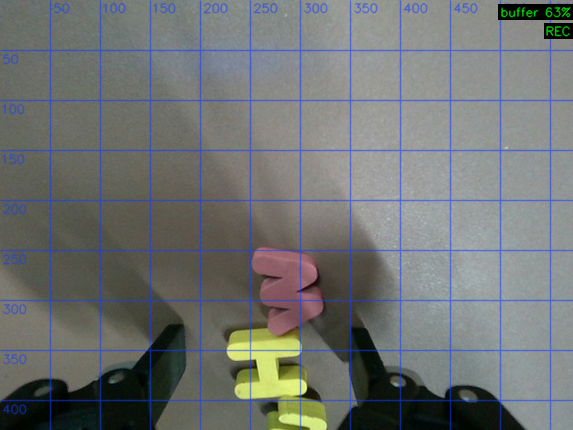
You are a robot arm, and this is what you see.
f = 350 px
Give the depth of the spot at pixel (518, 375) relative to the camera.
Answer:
148 millimeters
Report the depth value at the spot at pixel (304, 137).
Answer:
123 millimeters
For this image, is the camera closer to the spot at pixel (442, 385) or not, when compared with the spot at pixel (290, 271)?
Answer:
No
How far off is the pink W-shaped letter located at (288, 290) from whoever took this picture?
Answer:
132 millimeters
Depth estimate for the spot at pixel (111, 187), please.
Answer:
130 millimeters
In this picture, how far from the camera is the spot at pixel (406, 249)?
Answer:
134 millimeters
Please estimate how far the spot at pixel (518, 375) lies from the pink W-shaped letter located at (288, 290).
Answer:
108 millimeters
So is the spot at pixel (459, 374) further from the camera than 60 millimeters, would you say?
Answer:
Yes
